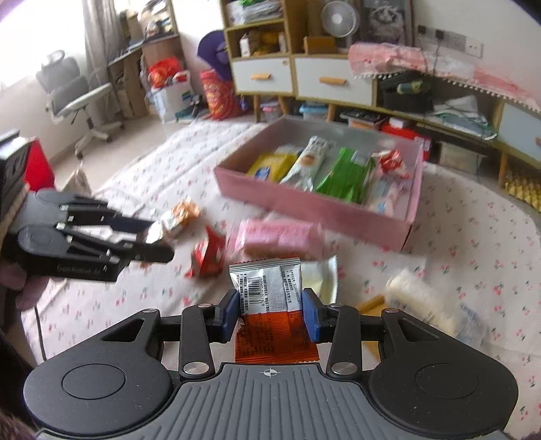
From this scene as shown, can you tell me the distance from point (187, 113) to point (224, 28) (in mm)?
775

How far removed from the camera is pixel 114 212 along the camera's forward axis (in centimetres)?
21.7

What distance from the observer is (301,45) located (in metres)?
0.945

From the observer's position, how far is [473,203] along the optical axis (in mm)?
284

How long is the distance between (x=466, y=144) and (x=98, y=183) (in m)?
1.938

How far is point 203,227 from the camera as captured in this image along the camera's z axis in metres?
0.312

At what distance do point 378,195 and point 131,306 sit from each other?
308 mm

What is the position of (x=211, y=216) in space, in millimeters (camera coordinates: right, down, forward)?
(-77, -23, 325)

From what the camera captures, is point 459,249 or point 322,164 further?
point 322,164

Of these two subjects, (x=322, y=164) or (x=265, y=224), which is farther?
(x=322, y=164)

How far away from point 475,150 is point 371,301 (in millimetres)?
989

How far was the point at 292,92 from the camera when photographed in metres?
1.086

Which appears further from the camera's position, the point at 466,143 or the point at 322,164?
the point at 466,143

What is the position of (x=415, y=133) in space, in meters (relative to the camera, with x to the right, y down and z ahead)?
(0.599, -0.415, 0.865)

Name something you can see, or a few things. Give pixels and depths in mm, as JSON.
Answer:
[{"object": "orange-and-silver packet", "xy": [266, 288], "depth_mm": 130}]

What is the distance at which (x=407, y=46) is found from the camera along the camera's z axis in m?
0.726

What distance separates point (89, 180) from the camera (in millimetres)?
1347

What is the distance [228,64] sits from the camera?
3.940 feet
